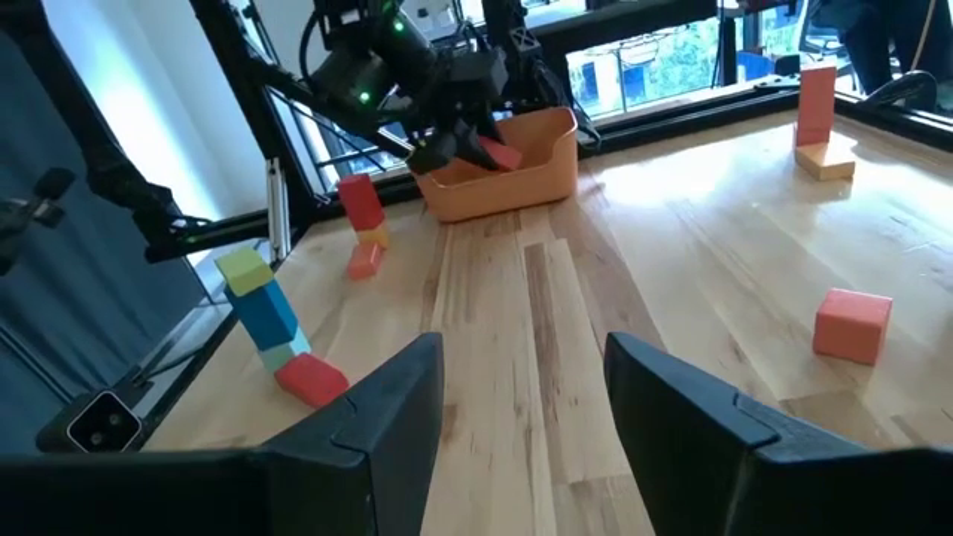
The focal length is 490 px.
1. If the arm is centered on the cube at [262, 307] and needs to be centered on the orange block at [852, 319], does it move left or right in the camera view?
right
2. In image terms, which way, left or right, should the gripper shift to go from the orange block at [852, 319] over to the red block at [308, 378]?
left
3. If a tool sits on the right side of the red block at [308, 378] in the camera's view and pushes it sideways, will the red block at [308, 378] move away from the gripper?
yes
